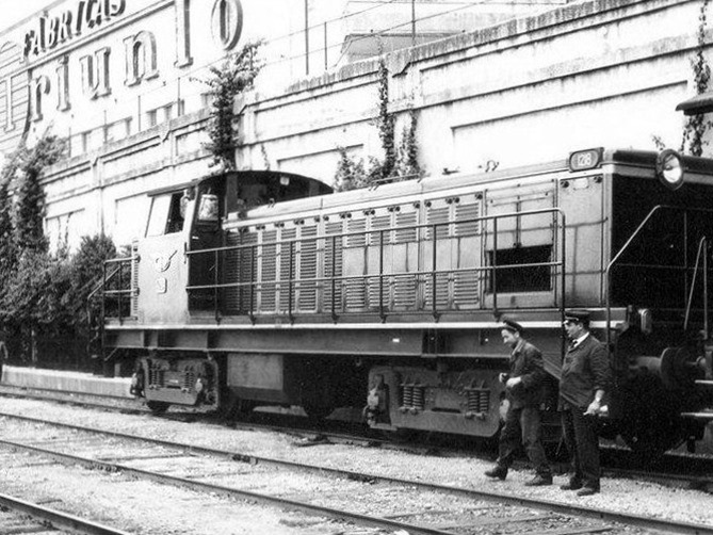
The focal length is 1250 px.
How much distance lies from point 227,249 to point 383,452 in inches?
181

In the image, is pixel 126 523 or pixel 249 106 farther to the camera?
pixel 249 106

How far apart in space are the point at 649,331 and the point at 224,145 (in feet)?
53.2

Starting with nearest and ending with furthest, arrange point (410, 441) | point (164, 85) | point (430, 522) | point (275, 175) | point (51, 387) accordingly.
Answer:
point (430, 522)
point (410, 441)
point (275, 175)
point (51, 387)
point (164, 85)

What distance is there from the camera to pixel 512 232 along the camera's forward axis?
550 inches

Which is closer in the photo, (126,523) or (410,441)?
(126,523)

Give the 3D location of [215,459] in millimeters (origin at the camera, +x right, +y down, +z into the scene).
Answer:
(-1626, 2224, 14449)

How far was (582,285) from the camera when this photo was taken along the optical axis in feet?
43.0

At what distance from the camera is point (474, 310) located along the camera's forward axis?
1374cm

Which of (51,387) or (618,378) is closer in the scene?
(618,378)

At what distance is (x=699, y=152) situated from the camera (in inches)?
637

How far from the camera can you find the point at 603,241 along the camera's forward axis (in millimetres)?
12792

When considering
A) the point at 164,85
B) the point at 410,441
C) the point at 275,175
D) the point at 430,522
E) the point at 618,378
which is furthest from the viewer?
the point at 164,85

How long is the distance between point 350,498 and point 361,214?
18.4 ft

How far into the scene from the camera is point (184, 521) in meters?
10.2

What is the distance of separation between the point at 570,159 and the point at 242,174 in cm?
680

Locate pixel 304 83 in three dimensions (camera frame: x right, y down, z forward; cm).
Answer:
(-102, -361, 2451)

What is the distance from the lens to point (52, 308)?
32045mm

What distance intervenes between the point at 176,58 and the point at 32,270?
27.8 ft

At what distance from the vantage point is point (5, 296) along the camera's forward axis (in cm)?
3603

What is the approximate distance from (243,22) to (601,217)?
2430cm

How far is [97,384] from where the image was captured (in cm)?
2830

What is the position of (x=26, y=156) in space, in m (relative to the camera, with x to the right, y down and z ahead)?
(-10.88, -3.67, 41.25)
